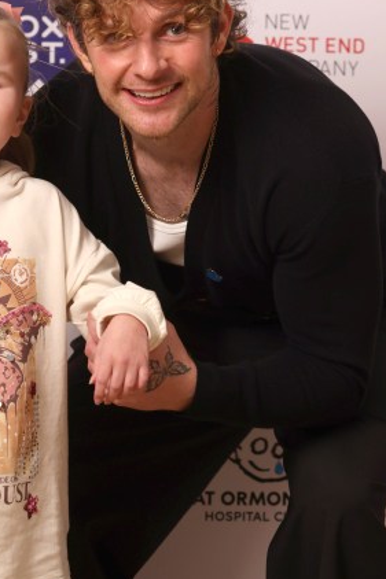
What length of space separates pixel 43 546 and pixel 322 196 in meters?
0.60

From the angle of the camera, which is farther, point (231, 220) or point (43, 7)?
point (43, 7)

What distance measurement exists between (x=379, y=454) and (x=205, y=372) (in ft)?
0.91

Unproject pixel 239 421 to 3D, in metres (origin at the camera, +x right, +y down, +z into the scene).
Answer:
(0.06, 0.18, 2.05)

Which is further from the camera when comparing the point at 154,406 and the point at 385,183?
the point at 385,183

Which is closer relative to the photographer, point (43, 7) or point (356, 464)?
point (356, 464)

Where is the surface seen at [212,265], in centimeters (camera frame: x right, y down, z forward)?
(3, -3, 218)

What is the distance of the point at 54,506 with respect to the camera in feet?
6.45

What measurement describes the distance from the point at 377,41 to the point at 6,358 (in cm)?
104

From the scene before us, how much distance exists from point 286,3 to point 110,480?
0.88 metres

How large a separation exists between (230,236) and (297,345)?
0.18 m

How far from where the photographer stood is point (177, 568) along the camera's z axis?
2.62 m

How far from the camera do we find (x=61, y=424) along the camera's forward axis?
2.00 meters

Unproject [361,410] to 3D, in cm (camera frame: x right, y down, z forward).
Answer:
(24, 17, 216)

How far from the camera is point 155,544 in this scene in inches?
95.2

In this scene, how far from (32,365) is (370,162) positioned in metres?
0.55

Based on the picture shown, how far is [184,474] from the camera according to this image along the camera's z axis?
7.87ft

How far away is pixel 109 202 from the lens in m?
2.24

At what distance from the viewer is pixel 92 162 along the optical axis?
7.39 feet

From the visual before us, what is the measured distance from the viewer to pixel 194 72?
2058mm

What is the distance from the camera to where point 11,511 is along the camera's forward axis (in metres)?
1.91
